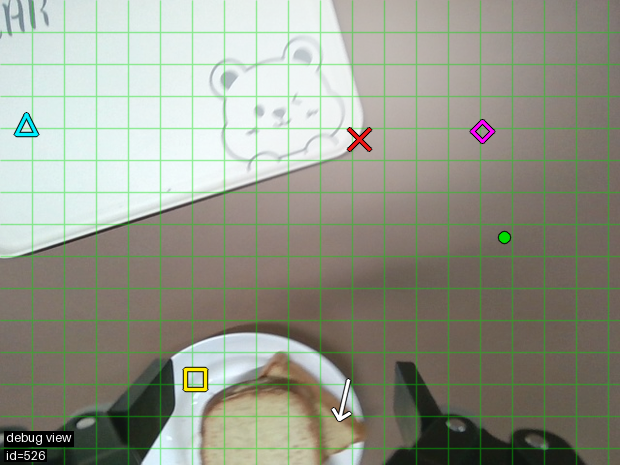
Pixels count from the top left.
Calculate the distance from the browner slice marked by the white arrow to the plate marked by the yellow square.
14.7 centimeters

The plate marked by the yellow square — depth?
37.2 centimeters

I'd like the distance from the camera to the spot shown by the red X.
35.5 centimeters

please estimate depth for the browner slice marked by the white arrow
34.9 centimeters

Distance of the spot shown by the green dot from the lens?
37.6 centimeters

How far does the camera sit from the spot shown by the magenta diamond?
35.9 centimeters

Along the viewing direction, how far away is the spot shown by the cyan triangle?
33.6 centimeters

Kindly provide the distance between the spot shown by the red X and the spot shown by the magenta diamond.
11.9 centimeters

